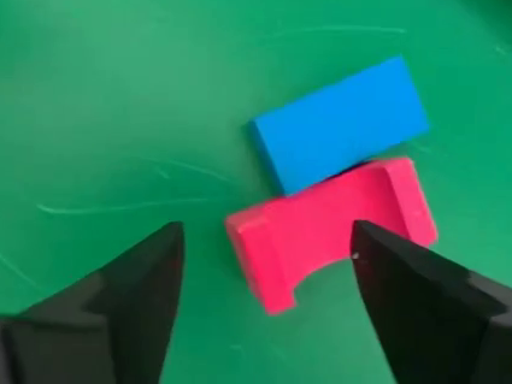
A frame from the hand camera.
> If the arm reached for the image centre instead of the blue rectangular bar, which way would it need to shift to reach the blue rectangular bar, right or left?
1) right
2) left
1)
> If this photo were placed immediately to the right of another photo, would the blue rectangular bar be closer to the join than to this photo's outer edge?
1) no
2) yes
1)
